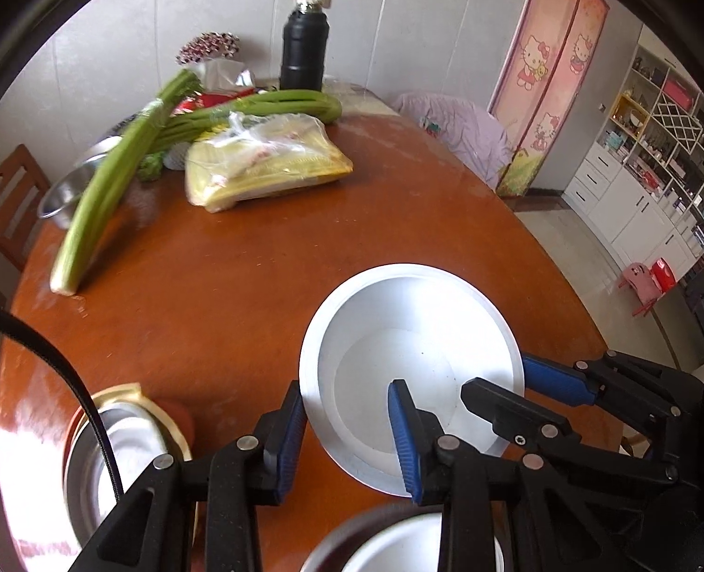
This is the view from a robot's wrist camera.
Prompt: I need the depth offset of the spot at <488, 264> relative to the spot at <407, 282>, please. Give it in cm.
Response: 19.5 centimetres

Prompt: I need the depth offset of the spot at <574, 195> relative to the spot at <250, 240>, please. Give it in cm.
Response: 186.7 centimetres

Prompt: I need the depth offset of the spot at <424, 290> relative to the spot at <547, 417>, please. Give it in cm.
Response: 6.3 centimetres

